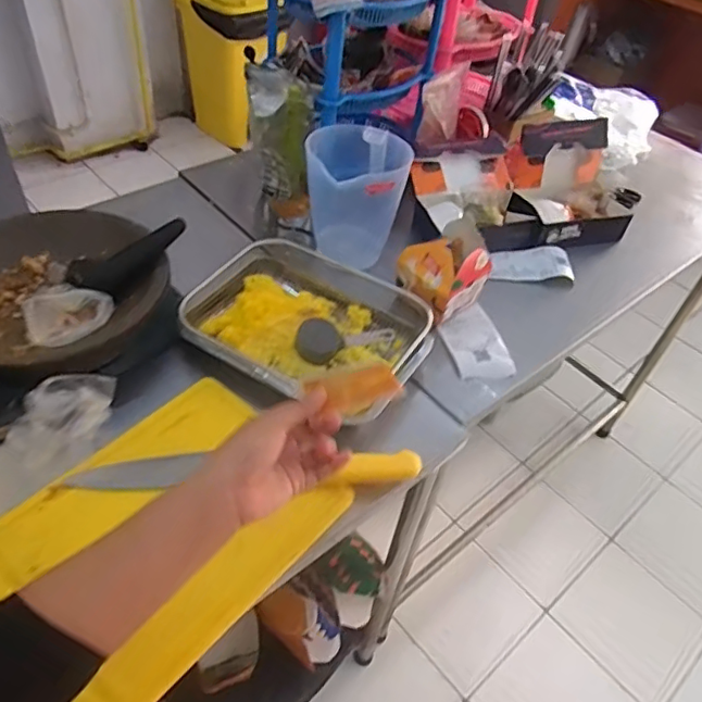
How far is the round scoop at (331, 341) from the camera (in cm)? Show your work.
Edges: (299, 326), (390, 341)
True size ≈ 12.0 cm
Size in pixels = √((390 − 299)² + (341 − 326)²) = 92 px
Focal length ≈ 610 px
Distance = focal length × true size ÷ size in pixels = 610 × 12.0 ÷ 92 = 79.6 cm
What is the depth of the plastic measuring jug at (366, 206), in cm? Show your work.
Edges: (359, 124), (359, 270)
True size ≈ 22.2 cm
Size in pixels = 270 − 124 = 146 px
Distance = focal length × true size ÷ size in pixels = 610 × 22.2 ÷ 146 = 92.8 cm
